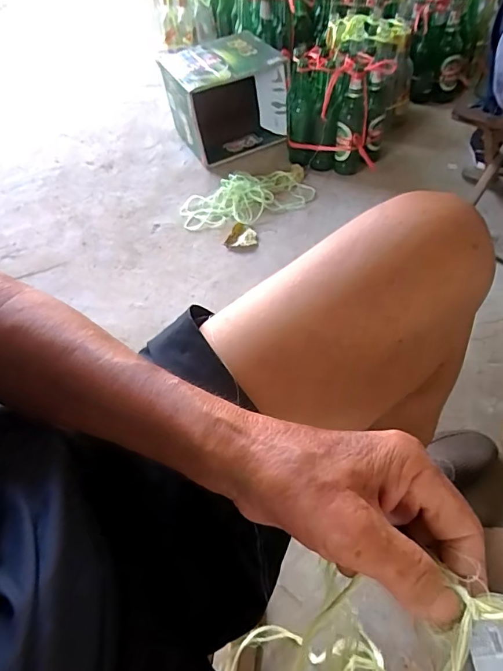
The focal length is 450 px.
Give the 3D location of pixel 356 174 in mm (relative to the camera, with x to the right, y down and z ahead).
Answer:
(317, -489, 1357)

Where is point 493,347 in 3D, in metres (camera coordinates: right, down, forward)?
(0.497, 0.024, 0.920)

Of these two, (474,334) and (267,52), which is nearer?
(474,334)

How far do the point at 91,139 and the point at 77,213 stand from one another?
493 millimetres

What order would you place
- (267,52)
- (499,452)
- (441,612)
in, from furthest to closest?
(267,52)
(499,452)
(441,612)

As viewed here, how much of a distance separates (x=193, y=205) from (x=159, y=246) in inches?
6.92

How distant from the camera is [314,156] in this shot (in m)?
1.345

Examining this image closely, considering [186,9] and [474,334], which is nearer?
[474,334]

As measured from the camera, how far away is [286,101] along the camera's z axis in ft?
4.589

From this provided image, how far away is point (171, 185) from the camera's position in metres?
1.409

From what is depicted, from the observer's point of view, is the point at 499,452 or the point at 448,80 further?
the point at 448,80

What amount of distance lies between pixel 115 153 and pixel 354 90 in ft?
2.733

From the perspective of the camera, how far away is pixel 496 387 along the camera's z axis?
85.4cm

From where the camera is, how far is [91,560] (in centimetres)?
26.8

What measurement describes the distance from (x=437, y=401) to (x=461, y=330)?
8.9cm

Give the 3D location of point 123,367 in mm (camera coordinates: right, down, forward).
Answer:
(-75, 18, 261)

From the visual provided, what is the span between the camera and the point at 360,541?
0.196 meters

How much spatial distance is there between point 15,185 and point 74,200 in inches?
10.09

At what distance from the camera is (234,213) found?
1.239m

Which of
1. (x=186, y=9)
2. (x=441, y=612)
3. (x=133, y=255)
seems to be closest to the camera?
(x=441, y=612)

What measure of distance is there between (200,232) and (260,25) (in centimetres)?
102.6

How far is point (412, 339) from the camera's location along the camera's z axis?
351 mm

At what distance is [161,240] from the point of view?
48.43 inches
